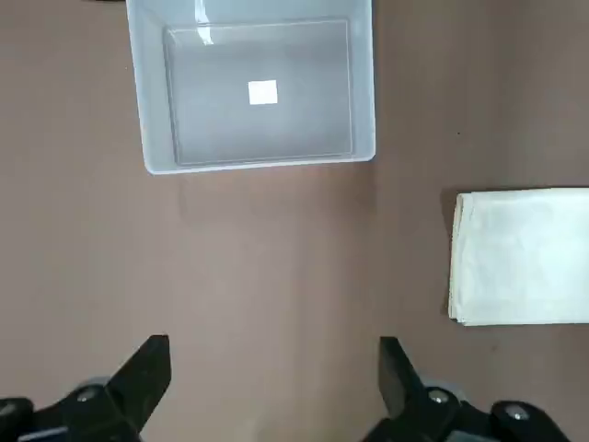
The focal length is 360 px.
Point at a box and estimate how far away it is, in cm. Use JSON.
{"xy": [253, 93], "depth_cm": 58.0}
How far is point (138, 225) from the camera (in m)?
0.60
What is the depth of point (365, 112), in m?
0.53
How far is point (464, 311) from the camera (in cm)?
62.7
